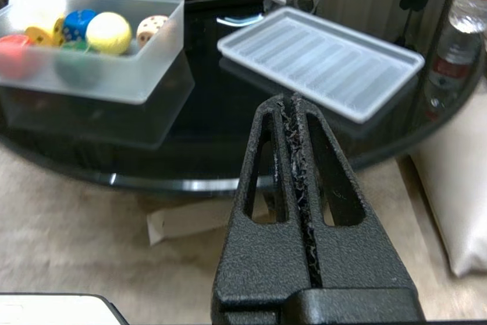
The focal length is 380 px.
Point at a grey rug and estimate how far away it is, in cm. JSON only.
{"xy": [7, 228], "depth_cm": 83.2}
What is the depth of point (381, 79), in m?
0.538
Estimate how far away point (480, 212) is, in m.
0.728
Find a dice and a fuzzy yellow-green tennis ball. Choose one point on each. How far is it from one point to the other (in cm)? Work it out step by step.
Dice: pixel (77, 20), depth: about 56.8 cm
Fuzzy yellow-green tennis ball: pixel (108, 29), depth: about 54.4 cm
Gap in the image plane: about 5.9 cm
Depth gap = 56.8 - 54.4 = 2.4 cm
Distance = sqrt(gap in the image plane^2 + depth gap^2) = sqrt(5.9^2 + 2.4^2) = 6.4 cm
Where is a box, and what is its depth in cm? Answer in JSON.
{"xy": [129, 74], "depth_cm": 45.9}
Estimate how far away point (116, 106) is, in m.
0.499
